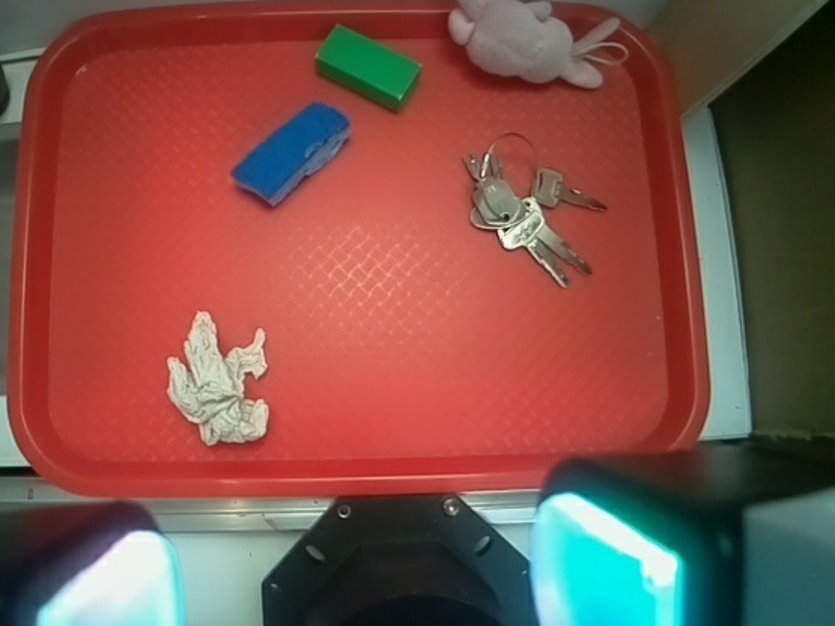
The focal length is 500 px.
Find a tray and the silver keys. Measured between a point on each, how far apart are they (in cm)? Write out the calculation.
Tray: pixel (355, 455), depth ≈ 29.1 cm
Silver keys: pixel (522, 215), depth ≈ 30.2 cm
Difference in the image plane ≈ 17.7 cm
Depth difference = 30.2 - 29.1 = 1.1 cm
Total distance = √(difference in the image plane² + depth difference²) = √(17.7² + 1.1²) = 17.7 cm
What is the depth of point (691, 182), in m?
0.31
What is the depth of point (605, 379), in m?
0.30
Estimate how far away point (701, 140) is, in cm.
31.5
